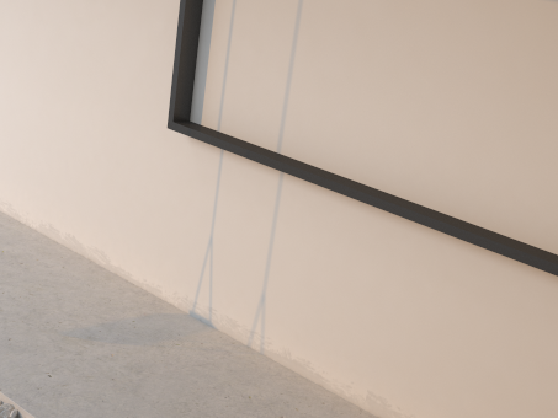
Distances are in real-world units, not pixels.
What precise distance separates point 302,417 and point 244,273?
2.42 ft

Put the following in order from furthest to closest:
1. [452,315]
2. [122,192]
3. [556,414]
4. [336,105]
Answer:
1. [122,192]
2. [336,105]
3. [452,315]
4. [556,414]

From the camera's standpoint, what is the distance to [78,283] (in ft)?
15.5

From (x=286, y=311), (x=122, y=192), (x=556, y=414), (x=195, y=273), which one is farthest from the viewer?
(x=122, y=192)

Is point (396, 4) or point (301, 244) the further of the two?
point (301, 244)

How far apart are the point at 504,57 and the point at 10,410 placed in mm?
1912

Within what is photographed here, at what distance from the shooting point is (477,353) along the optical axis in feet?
11.6

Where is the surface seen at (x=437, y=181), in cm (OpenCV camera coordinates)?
(50, -8, 357)

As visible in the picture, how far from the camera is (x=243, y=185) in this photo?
4.24 m

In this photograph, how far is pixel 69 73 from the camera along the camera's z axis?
4.98 meters

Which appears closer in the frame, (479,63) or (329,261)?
(479,63)

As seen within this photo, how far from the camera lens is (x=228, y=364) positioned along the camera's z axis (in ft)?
13.5

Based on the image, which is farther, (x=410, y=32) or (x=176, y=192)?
(x=176, y=192)

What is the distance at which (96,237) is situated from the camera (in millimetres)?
4964

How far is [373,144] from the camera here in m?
3.74

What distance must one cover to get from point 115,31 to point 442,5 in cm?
170

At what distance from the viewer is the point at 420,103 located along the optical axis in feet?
11.8

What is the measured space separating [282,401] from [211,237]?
0.84 meters

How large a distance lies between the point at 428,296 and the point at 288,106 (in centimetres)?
87

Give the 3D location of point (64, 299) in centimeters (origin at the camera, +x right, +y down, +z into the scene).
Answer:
(-89, 37, 451)

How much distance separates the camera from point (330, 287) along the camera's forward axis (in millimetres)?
3959

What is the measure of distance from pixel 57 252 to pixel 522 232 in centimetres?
245

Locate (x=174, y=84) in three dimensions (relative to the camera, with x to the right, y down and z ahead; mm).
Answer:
(-406, -474, 4310)
